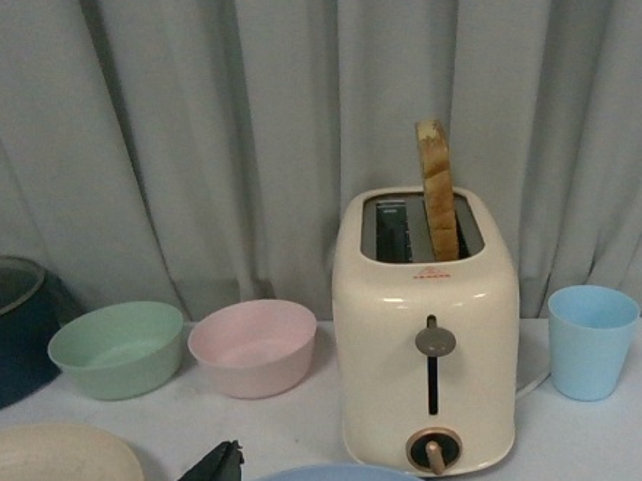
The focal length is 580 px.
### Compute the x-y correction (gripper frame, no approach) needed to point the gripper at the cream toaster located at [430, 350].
It's 0.2 inches to the right and 4.8 inches down in the gripper's frame.

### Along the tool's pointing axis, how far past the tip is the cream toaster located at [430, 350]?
Something like 8.4 inches.

